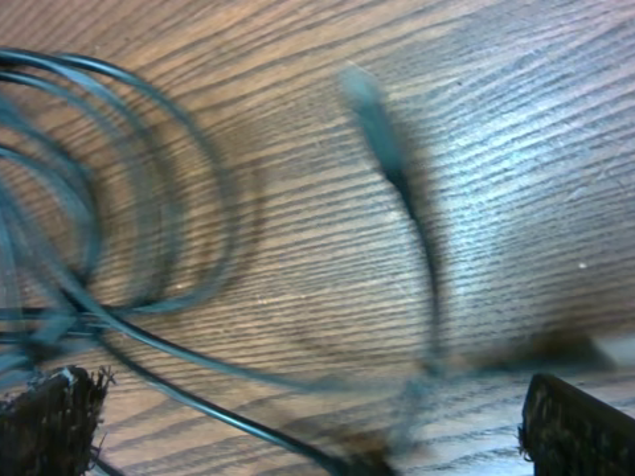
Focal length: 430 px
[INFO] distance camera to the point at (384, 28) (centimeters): 16
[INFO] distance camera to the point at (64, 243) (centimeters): 23
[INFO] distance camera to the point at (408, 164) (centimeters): 15
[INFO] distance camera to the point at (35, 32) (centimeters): 24
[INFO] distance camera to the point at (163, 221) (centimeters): 20
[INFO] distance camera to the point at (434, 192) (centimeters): 15
